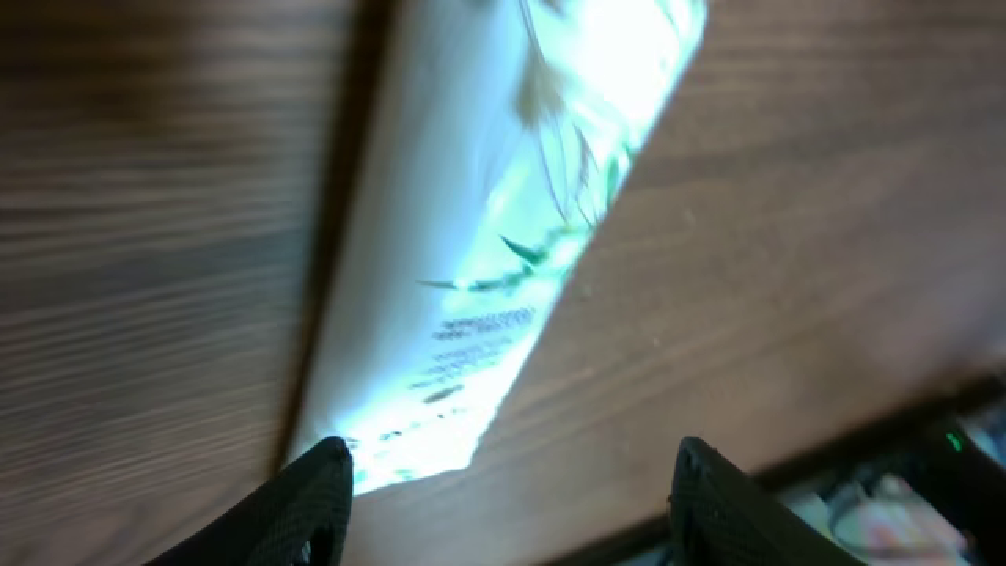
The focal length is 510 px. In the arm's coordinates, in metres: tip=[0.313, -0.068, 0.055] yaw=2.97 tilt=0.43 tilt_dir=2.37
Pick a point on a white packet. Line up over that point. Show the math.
White packet: pixel (528, 84)
Spot straight below the gripper: (450, 342)
Error right in the picture ~ 0.017 m
Error up in the picture ~ 0.058 m
Picture right, in the arm's axes = (cos(yaw), sin(yaw)) = (cos(2.97), sin(2.97)) = (-0.985, 0.171)
Picture up, in the arm's axes = (-sin(yaw), cos(yaw)) = (-0.171, -0.985)
Move = error right * picture right + error up * picture up = 0.017 * (-0.985, 0.171) + 0.058 * (-0.171, -0.985) = (-0.027, -0.054) m
Target = tip + move = (0.313, -0.068) + (-0.027, -0.054) = (0.286, -0.122) m
Length of the move = sqrt((-0.027)**2 + (-0.054)**2) = 0.060 m
Already lined up (within 0.02 m)? 0.060 >= 0.02, so no
